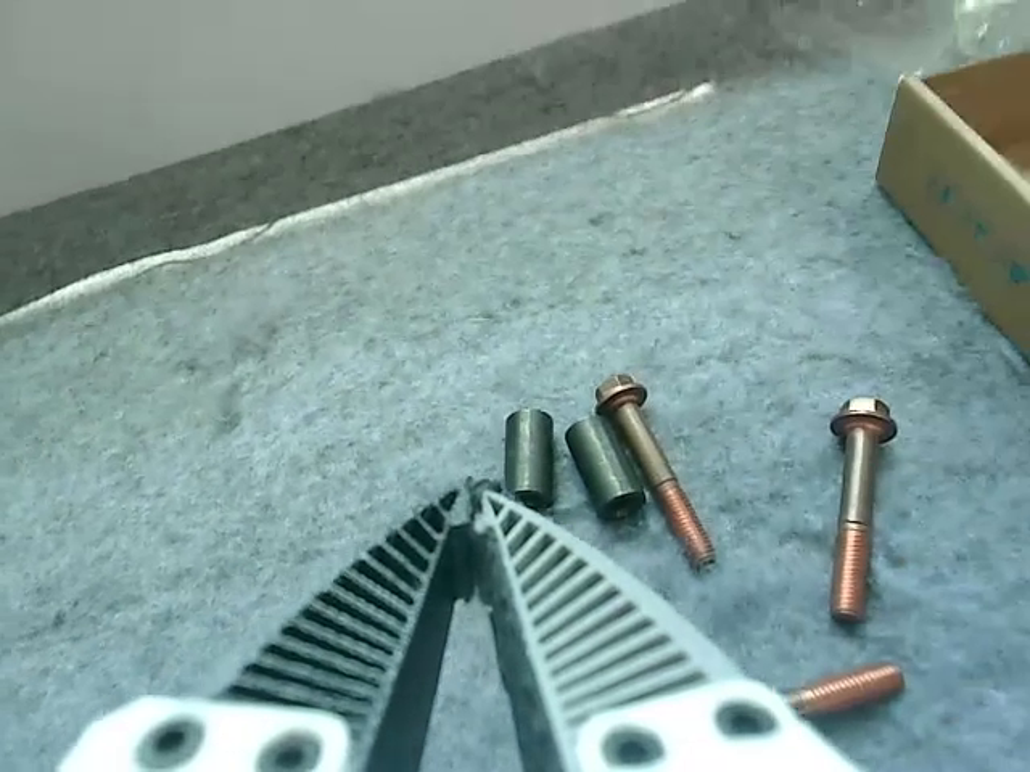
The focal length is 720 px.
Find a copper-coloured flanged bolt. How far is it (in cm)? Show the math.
Location: (863, 422)
Edges: (863, 398), (863, 620)
Size in the image = 620 - 398 = 222 px
True size ≈ 7.2 cm
Distance = focal length * true size / size in the image = 720 * 7.2 / 222 = 23.4 cm
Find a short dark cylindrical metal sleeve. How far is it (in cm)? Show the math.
Location: (609, 475)
Edges: (581, 420), (628, 515)
Size in the image = sqrt((628 - 581)^2 + (515 - 420)^2) = 106 px
True size ≈ 3.7 cm
Distance = focal length * true size / size in the image = 720 * 3.7 / 106 = 25.1 cm
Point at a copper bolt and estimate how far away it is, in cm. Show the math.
Location: (620, 394)
Edges: (607, 378), (714, 549)
Size in the image = sqrt((714 - 607)^2 + (549 - 378)^2) = 202 px
True size ≈ 7.1 cm
Distance = focal length * true size / size in the image = 720 * 7.1 / 202 = 25.3 cm
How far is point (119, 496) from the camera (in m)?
0.297
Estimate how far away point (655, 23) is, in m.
0.449
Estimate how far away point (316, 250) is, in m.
0.373
